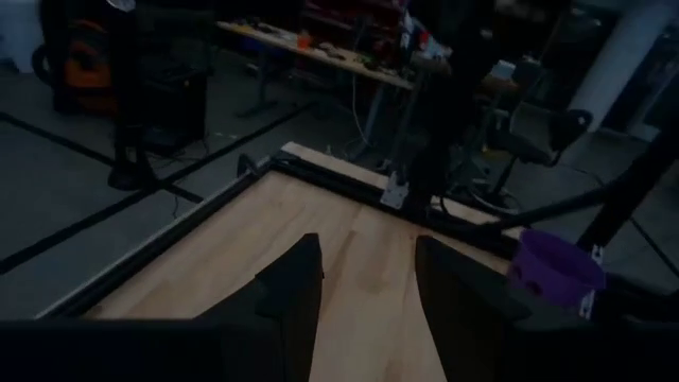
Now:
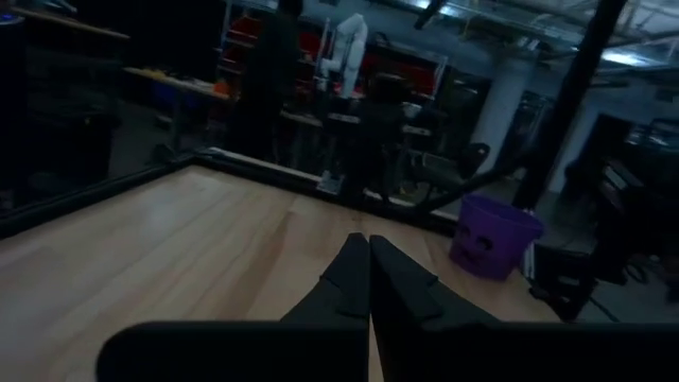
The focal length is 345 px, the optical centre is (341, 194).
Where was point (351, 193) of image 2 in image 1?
[414, 208]
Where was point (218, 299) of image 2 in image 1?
hidden
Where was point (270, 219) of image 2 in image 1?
[333, 241]
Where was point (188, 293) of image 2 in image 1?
hidden
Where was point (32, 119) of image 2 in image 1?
[145, 82]
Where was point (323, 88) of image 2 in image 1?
[405, 45]
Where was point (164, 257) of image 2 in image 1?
hidden
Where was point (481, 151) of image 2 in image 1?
[581, 120]
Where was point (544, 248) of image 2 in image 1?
[614, 280]
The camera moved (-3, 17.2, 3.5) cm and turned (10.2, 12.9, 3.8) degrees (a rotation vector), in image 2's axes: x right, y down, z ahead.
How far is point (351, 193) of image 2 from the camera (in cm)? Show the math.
In image 1: (414, 208)
Lens distortion: small
Corrected for the turn = (414, 208) rotated by (-10.2, -12.9, -3.8) degrees = (339, 267)
Shift in y = 267 - 193 = 74 px
Pixels from centre = 267 - 194 = 73 px
Depth = (focal length · move down - pixels from centre · move ahead) / shift = (345 · 17.2 - 73 · 3.5) / 74 = (5934 - 255.5) / 74 = 5678.5 / 74 = 76.7 cm
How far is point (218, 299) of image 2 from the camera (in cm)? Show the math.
In image 1: hidden, so can't triangulate
Depth ≈ 36.7 cm
